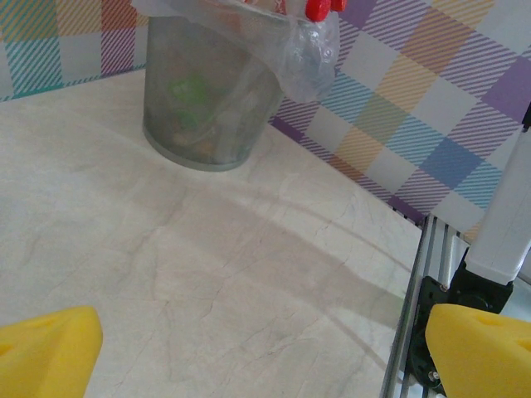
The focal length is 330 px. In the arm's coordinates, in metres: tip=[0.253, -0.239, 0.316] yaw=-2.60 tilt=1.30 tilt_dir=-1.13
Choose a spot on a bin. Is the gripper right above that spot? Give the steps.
Bin: at (207, 108)
Spot straight below the gripper: below the image
Error right in the image: about -0.026 m
Error up in the image: about 0.405 m
Image right, in the arm's axes = (cos(yaw), sin(yaw)) = (cos(-2.60), sin(-2.60)) = (-0.857, -0.516)
Image up, in the arm's axes = (-sin(yaw), cos(yaw)) = (0.516, -0.857)
Move = error right * image right + error up * image up = -0.026 * (-0.857, -0.516) + 0.405 * (0.516, -0.857) = (0.231, -0.334) m
Target = tip + move = (0.253, -0.239) + (0.231, -0.334) = (0.484, -0.573) m
Length of the move = sqrt(0.231^2 + (-0.334)^2) = 0.406 m
Lined up (within 0.02 m)? 0.406 >= 0.02, so no
